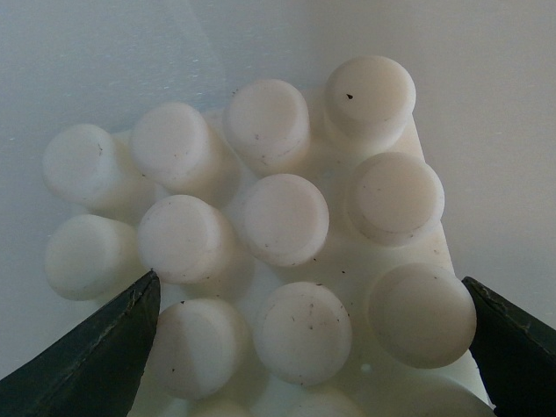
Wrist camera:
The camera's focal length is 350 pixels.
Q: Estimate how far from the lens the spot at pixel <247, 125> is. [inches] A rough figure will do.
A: Around 4 inches
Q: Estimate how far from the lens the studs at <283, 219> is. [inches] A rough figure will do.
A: Around 4 inches
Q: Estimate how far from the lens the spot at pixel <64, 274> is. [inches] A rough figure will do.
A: Around 4 inches
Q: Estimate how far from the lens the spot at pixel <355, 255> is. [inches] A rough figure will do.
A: Around 4 inches
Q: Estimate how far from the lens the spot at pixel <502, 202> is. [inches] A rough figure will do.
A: Around 5 inches
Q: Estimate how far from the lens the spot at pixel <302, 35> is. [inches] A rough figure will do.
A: Around 5 inches
